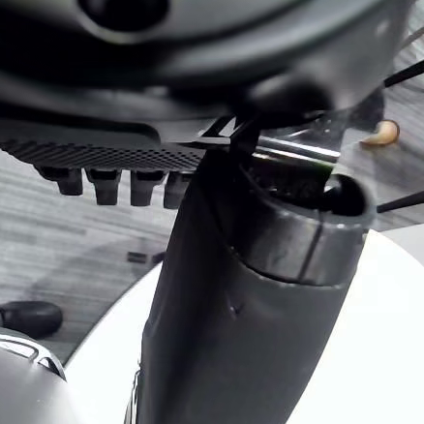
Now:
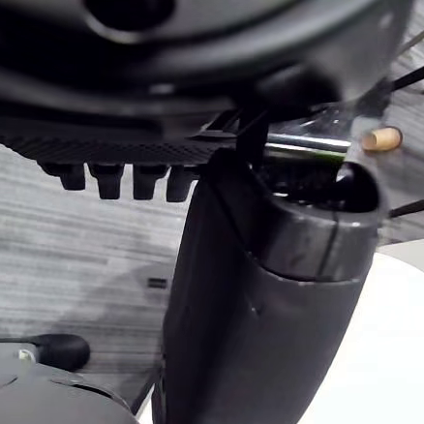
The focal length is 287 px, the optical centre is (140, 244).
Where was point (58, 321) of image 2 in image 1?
[30, 288]
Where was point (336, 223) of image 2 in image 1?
on the gripper
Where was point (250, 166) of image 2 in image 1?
on the gripper
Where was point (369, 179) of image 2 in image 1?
on the gripper
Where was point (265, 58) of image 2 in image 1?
on the gripper
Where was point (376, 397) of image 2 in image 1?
[342, 366]
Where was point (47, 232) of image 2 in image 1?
[25, 197]
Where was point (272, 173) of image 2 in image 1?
on the gripper
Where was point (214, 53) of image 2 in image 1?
on the gripper
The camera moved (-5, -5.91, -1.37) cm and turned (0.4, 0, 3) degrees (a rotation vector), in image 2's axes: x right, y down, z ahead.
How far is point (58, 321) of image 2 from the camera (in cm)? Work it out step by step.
In image 1: (30, 288)
Lens distortion: small
Without the rotation = (30, 288) rotated by (-0.4, 0, -3) degrees = (32, 296)
Disparity in x = 32 - 58 = -26 px
Pixels from centre = 32 - 140 = -108 px
Depth = (focal length * move right - pixels from centre * move ahead) / disparity = (287 * (-5) - (-108) * (-1.37)) / (-26) = (-1435 - 147.96) / (-26) = -1582.96 / (-26) = 60.9 cm
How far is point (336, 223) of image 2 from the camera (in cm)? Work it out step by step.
In image 1: it moves with the camera, so can't triangulate
Depth by eye ≈ 4.4 cm
